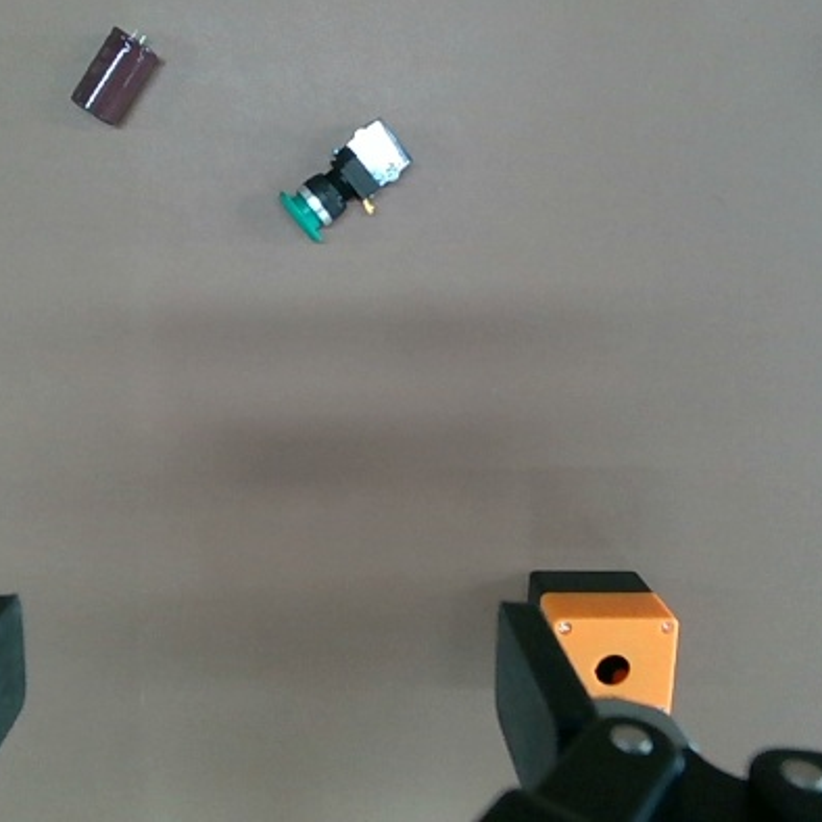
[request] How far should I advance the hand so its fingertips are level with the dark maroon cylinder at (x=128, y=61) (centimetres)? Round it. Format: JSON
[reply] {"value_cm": 34}
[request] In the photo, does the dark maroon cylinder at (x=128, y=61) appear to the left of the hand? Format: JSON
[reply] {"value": true}
